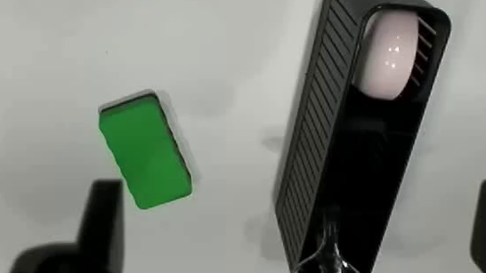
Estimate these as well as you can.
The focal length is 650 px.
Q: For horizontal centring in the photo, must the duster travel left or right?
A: right
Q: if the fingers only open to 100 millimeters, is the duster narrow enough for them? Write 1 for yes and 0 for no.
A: 1
